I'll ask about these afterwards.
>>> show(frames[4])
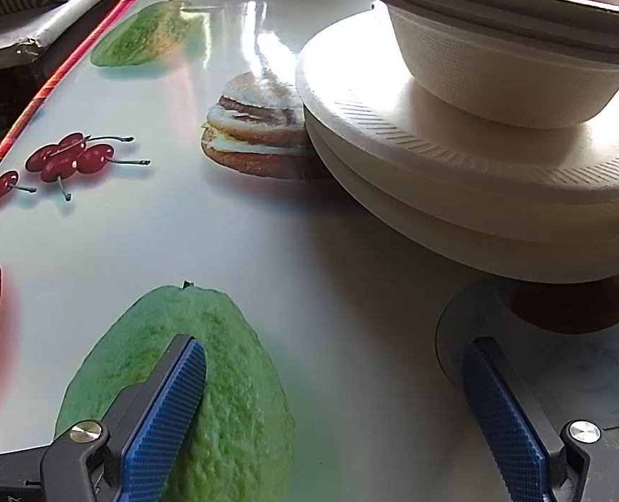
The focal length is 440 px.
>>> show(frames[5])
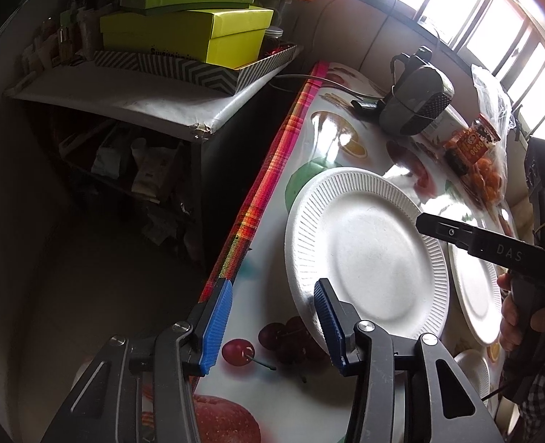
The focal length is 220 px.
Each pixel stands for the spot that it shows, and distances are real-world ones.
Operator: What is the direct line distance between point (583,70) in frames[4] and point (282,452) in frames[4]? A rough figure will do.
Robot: 143 millimetres.
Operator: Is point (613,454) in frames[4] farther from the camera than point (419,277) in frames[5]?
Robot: No.
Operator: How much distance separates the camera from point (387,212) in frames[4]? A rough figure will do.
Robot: 139 millimetres.
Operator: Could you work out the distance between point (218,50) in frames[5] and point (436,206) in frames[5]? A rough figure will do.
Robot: 346 millimetres.
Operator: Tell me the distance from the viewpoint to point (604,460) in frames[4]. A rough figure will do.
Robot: 61 millimetres.
